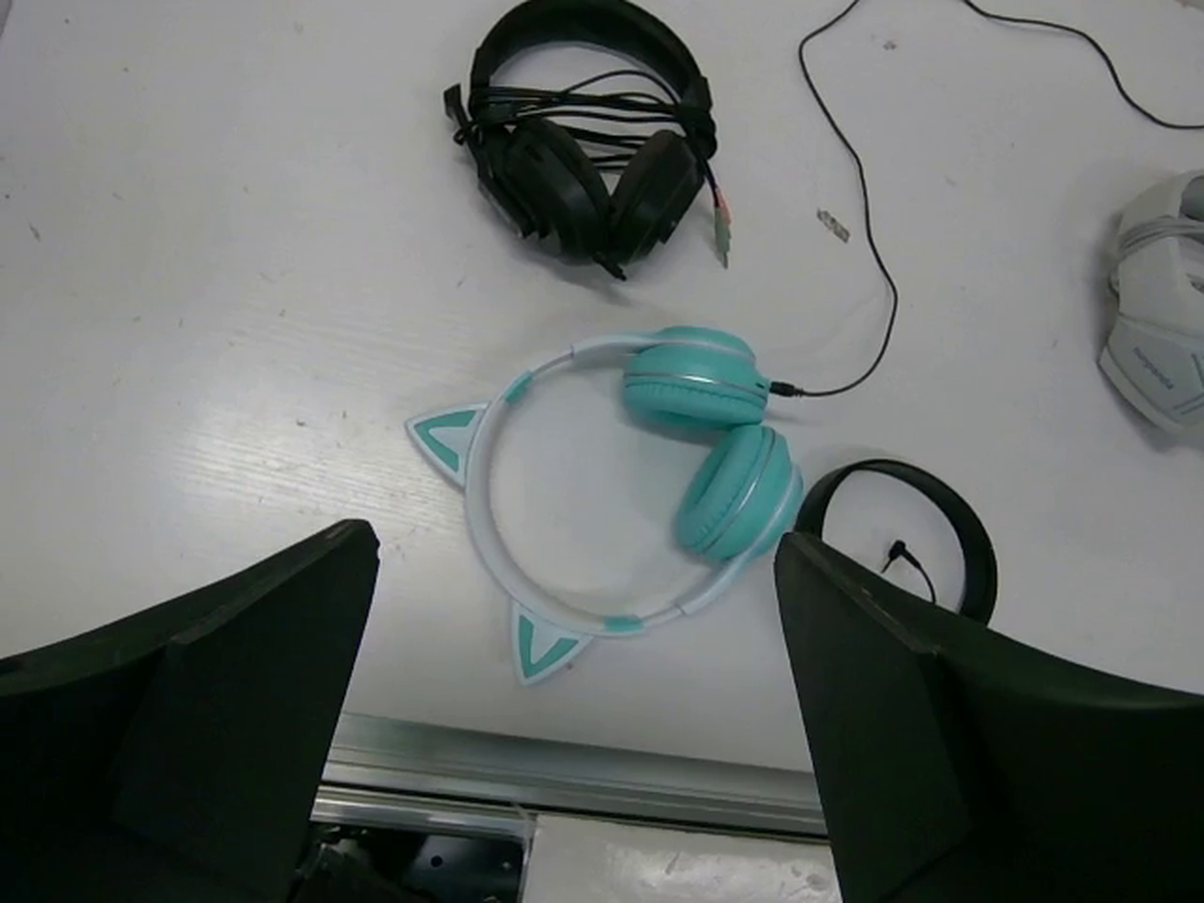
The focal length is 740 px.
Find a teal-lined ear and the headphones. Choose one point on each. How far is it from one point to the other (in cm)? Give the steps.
Teal-lined ear: pixel (441, 433), depth ≈ 44.2 cm
Headphones: pixel (546, 183), depth ≈ 42.6 cm
Gap in the image plane ≈ 15.7 cm
Depth gap = 44.2 − 42.6 = 1.6 cm
Distance = √(gap in the image plane² + depth gap²) = √(15.7² + 1.6²) = 15.8 cm
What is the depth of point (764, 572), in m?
0.49
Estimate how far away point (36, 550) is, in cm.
40.1
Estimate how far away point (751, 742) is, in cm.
48.0
